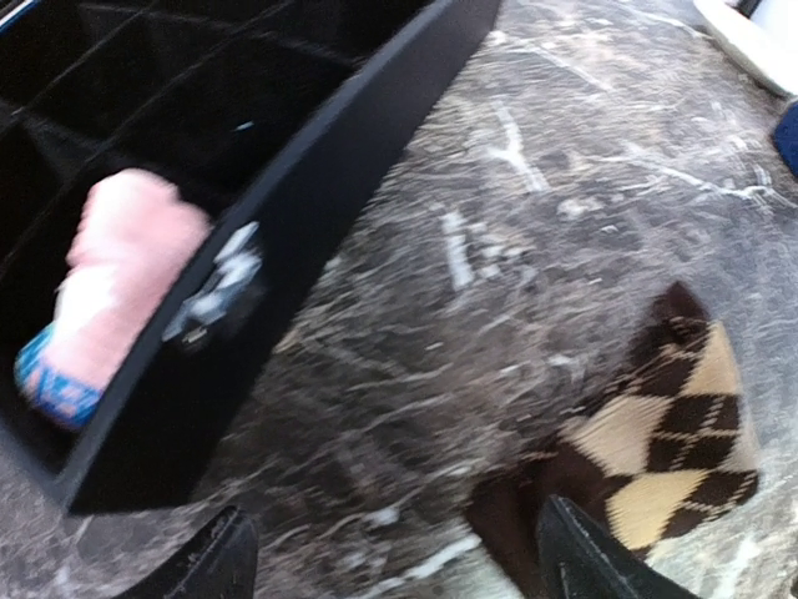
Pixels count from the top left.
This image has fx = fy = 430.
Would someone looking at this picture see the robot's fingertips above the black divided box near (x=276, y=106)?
No.

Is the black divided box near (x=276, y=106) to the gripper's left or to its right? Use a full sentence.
From the hand's current position, the black divided box near (x=276, y=106) is to the left.

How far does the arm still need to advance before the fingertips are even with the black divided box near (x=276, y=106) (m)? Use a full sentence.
Looking down the gripper's axis, the fingertips are behind the black divided box near (x=276, y=106) by 0.150 metres.

